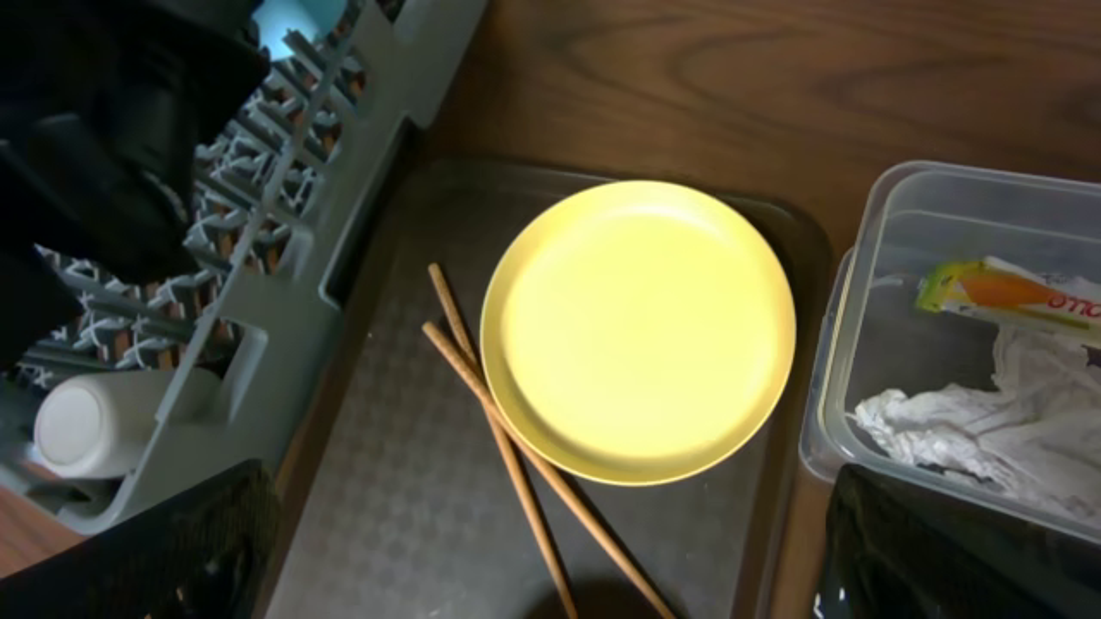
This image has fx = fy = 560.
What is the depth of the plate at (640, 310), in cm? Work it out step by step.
True size: about 18.5 cm
Opposite edges: (482, 332), (793, 332)
Apparent size = 793 - 482 = 311 px
Depth = focal length * true size / apparent size = 560 * 18.5 / 311 = 33.3 cm
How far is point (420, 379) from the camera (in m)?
0.377
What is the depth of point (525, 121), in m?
0.419
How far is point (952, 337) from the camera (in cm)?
29.6
